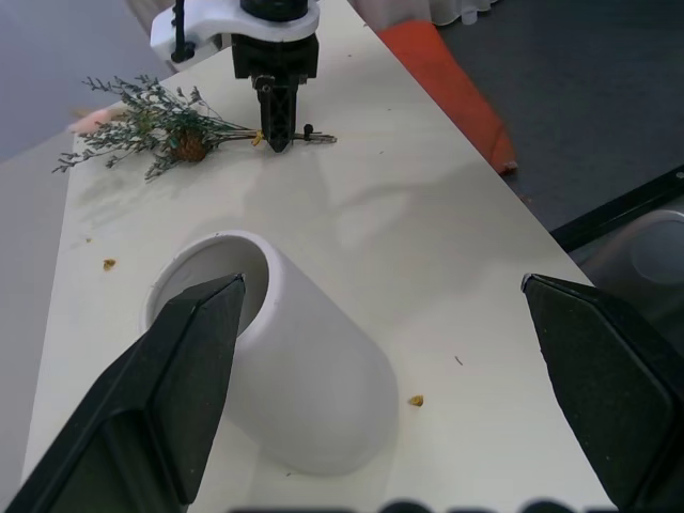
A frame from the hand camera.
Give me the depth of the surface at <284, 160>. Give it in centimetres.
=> 39.2 cm
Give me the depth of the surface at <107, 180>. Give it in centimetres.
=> 47.1 cm
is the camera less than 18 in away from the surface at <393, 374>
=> yes
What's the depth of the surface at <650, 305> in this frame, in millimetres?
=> 361 mm
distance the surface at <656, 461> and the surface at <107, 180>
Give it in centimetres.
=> 52.8 cm
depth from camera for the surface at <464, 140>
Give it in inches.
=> 13.3 in
